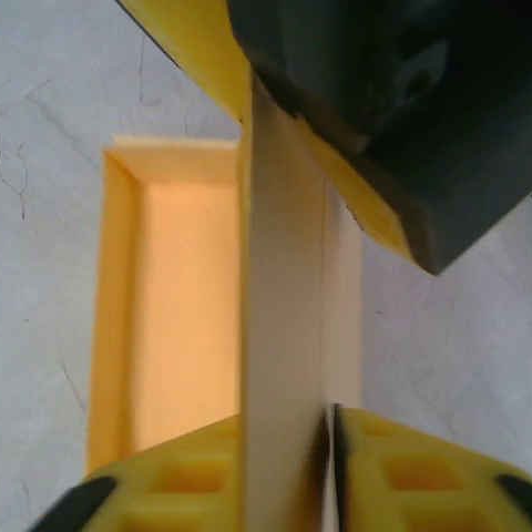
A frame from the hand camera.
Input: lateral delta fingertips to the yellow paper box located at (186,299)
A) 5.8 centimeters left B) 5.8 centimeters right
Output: A
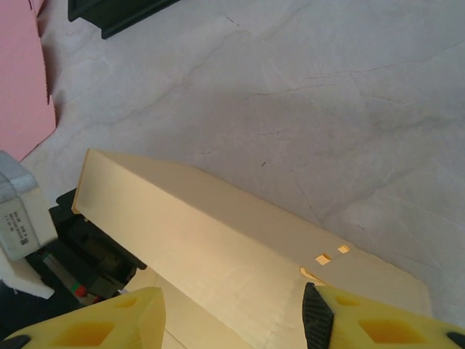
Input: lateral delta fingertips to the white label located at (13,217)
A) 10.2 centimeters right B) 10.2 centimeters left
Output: B
